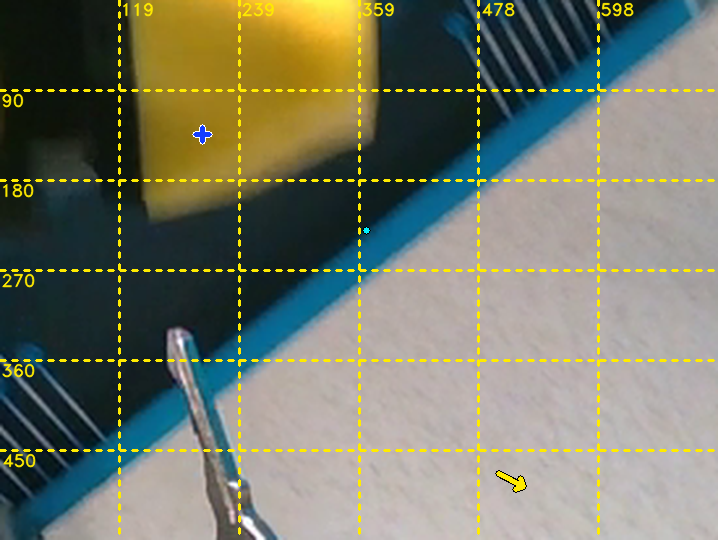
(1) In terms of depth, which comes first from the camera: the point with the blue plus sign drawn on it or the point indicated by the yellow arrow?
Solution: The point with the blue plus sign drawn on it
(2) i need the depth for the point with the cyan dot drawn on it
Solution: 85.9 cm
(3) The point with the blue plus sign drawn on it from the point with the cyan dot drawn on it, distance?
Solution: 70.2 cm
